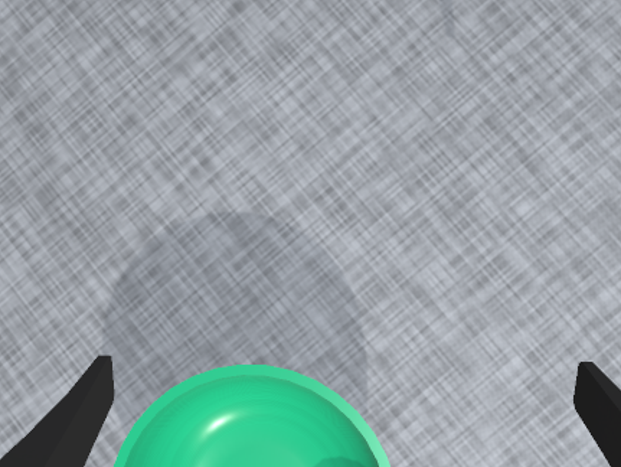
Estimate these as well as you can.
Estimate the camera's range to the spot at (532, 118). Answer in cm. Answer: 23.5 centimetres
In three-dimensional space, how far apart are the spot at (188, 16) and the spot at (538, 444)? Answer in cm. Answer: 17.7 centimetres
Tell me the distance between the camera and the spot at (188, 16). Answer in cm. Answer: 25.1 centimetres
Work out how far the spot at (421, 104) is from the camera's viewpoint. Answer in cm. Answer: 23.9 centimetres
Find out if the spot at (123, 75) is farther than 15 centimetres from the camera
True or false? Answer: true
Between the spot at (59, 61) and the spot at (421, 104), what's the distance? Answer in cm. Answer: 12.3 centimetres
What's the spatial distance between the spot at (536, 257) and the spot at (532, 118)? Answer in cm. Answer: 4.4 centimetres
